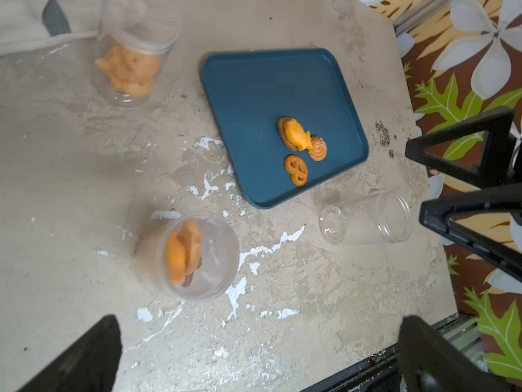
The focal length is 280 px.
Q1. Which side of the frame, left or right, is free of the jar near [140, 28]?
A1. Right.

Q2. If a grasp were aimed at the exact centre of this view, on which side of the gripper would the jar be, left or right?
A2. Left.

